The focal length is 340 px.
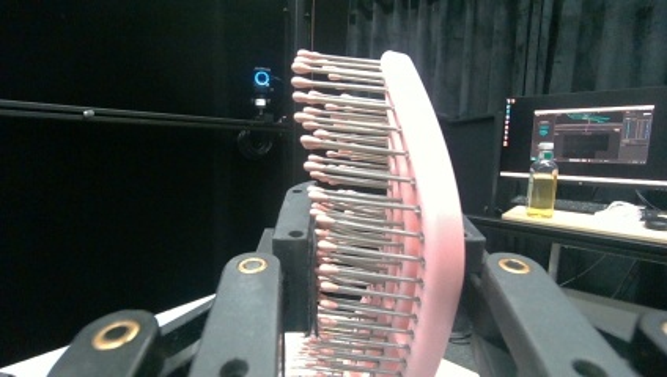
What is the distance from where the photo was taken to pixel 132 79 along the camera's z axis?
3.514 feet

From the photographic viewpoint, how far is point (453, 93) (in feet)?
6.62

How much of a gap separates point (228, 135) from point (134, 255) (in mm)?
547

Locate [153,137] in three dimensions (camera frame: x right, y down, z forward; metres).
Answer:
(-0.597, -0.174, 1.136)

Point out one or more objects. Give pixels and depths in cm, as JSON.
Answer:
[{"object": "monitor", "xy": [595, 137], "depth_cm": 126.3}, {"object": "bottle", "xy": [541, 181], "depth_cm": 110.4}]

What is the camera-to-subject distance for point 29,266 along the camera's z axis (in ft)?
3.11

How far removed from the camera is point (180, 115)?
43.99 inches

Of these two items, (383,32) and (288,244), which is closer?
(288,244)

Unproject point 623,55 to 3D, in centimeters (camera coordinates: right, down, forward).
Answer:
(133.1, -61.1, 154.7)

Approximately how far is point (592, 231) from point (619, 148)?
1.728 feet

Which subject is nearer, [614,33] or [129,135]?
[129,135]

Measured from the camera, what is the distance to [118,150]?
1.07 metres

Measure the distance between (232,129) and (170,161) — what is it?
0.27 meters

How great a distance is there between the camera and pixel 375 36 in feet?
7.47

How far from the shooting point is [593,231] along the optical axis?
0.92 meters

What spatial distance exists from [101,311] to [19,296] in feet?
0.73

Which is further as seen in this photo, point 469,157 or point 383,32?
point 383,32

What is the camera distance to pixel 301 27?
139.1 centimetres
